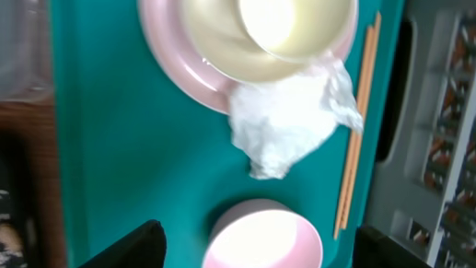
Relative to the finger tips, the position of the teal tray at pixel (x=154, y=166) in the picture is higher.
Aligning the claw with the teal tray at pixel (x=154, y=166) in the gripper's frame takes 0.100 m left and 0.084 m down.
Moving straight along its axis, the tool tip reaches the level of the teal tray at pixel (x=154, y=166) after 0.168 m.
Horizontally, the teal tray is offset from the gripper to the left.
